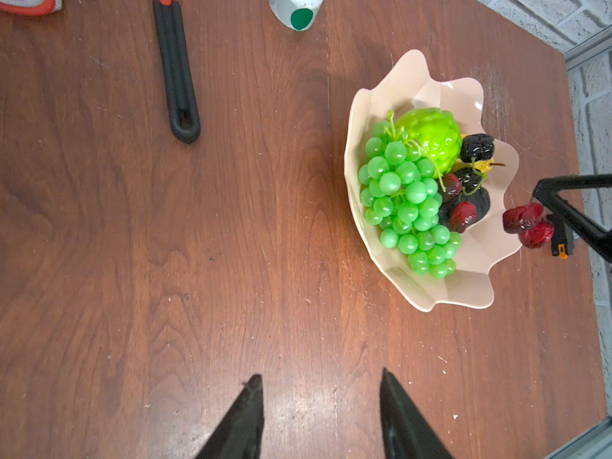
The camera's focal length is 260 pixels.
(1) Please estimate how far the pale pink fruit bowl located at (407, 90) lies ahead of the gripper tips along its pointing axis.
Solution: roughly 10.1 inches
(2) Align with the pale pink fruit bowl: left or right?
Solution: right
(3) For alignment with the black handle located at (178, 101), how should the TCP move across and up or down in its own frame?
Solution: left 4.6 inches; up 3.4 inches
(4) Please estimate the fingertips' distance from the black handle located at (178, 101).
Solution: roughly 9.0 inches
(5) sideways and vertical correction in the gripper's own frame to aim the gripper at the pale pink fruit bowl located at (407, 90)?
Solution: right 3.8 inches; up 3.8 inches
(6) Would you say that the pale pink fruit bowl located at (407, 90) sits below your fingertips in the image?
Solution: no
